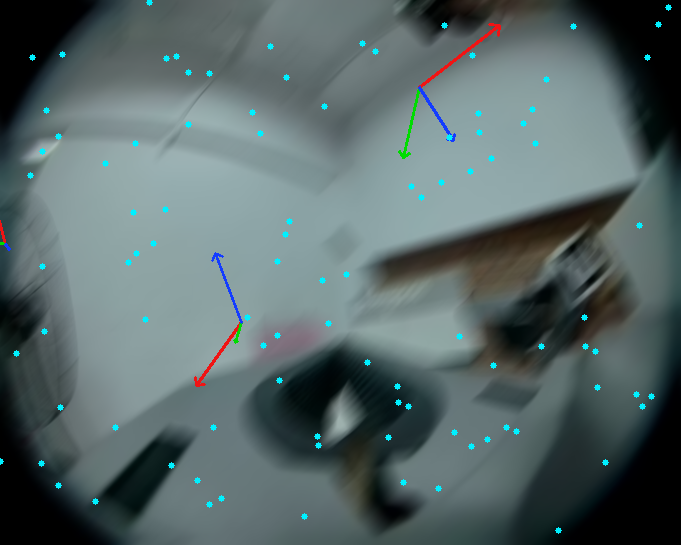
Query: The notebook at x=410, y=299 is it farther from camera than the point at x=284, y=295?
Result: No.
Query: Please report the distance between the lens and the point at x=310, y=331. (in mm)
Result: 758 millimeters.
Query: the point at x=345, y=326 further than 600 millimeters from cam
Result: Yes.
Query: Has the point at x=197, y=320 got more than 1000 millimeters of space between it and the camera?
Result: No.
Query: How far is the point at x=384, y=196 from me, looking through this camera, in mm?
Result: 1073 millimeters.
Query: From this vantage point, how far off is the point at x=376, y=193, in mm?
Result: 1131 millimeters.
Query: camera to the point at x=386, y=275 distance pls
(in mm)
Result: 1218 millimeters.
